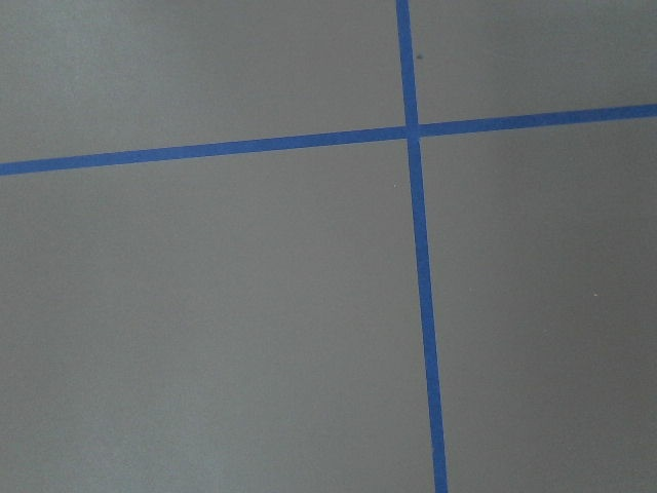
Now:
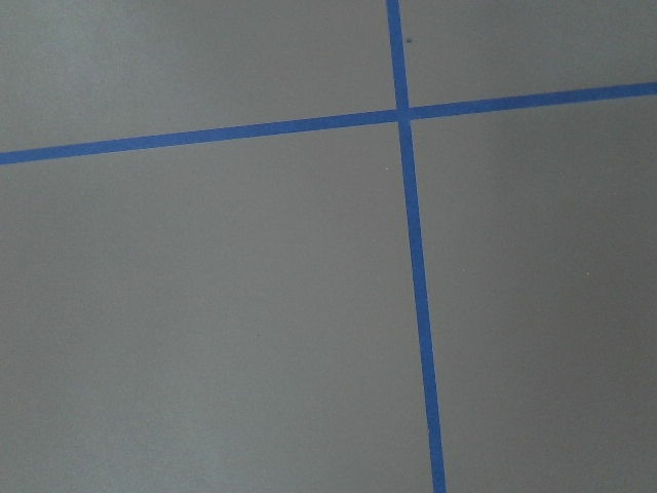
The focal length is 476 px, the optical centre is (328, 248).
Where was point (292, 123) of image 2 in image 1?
[300, 138]
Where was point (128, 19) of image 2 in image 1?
[135, 29]
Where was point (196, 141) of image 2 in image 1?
[203, 154]
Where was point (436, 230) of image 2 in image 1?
[444, 248]
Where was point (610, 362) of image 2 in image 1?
[615, 381]
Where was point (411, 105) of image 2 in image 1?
[420, 122]
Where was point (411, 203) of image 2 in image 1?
[418, 221]
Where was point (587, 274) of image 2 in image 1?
[594, 294]
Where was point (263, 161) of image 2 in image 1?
[270, 176]
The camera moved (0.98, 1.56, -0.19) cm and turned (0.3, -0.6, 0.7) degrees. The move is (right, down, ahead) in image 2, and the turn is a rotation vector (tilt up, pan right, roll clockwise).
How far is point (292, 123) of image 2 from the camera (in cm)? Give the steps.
In image 1: (300, 138)
Lens distortion: small
Corrected for the turn = (300, 138) rotated by (-0.3, 0.6, -0.7) degrees = (304, 141)
Parallax in y = 141 - 123 = 18 px
Pixels from centre = 141 - 248 = -107 px
Depth = (focal length · move down - pixels from centre · move ahead) / parallax = (476 · 1.56 - (-107) · (-0.19)) / 18 = (742.56 - 20.33) / 18 = 722.23 / 18 = 40.1 cm
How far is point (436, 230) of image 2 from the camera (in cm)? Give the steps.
In image 1: (444, 248)
Lens distortion: small
Corrected for the turn = (444, 248) rotated by (-0.3, 0.6, -0.7) degrees = (449, 249)
Parallax in y = 249 - 230 = 19 px
Pixels from centre = 249 - 248 = 1 px
Depth = (focal length · move down - pixels from centre · move ahead) / parallax = (476 · 1.56 - 1 · (-0.19)) / 19 = (742.56 - (-0.19)) / 19 = 742.75 / 19 = 39.1 cm
